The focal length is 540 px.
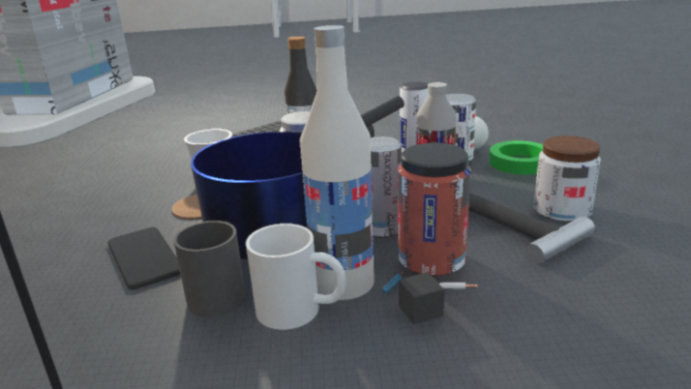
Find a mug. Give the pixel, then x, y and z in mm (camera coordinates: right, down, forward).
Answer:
(287, 276), at (-60, 85, 555)

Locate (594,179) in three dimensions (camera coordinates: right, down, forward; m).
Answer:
(0.343, -0.020, 0.749)

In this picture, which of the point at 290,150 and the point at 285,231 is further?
the point at 290,150

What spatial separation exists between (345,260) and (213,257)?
14.6 cm

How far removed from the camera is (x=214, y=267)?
58.2 cm

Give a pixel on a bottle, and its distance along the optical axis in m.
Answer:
(338,173), 0.561 m

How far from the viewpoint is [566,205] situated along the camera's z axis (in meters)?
0.757

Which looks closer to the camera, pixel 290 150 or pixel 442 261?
pixel 442 261

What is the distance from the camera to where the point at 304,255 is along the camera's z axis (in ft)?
1.833

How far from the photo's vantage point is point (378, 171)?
710 millimetres

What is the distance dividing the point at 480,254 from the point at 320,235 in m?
0.231

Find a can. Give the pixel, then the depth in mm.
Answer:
[385, 185], 718 mm

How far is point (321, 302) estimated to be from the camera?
23.19 inches

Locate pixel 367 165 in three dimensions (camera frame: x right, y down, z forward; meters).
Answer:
(0.023, -0.031, 0.579)

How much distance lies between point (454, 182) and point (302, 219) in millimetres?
211

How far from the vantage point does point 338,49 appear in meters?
0.534

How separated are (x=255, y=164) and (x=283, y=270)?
342 mm

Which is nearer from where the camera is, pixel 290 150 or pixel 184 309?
pixel 184 309

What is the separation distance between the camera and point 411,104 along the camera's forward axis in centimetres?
99.2

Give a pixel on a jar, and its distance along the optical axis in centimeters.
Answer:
(567, 178), 74.1 centimeters

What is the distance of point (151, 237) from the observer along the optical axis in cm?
76.9
